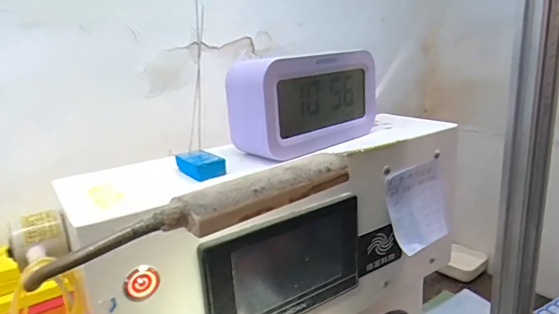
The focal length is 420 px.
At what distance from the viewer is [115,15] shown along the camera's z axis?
0.475 meters

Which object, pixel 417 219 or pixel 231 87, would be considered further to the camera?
pixel 417 219

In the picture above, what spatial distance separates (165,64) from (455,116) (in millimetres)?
542

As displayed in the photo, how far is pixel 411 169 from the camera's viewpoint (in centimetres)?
37.7

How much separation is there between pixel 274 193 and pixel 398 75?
2.013 ft

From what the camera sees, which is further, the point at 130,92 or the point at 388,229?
the point at 130,92

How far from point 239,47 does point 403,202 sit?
1.096 feet

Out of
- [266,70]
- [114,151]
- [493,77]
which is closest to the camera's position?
[266,70]

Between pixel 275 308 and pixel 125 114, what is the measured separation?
320 millimetres

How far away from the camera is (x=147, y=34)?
1.630ft

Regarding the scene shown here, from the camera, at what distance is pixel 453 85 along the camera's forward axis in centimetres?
71.9

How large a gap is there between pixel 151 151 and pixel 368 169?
0.298 meters

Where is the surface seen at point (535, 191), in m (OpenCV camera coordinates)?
(0.202, 0.027, 0.327)

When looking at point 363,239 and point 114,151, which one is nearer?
point 363,239

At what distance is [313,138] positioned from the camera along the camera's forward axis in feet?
1.088

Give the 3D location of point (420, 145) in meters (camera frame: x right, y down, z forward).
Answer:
(0.130, -0.011, 0.382)

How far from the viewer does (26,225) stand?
0.263m

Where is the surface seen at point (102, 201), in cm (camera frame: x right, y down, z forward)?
(-11.0, 2.8, 26.1)

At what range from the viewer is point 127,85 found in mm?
505

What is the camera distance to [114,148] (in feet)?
1.701

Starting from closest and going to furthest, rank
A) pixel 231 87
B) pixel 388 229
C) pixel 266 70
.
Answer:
1. pixel 266 70
2. pixel 231 87
3. pixel 388 229

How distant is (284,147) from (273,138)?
13 millimetres

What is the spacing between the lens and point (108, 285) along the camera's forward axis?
24.6 cm
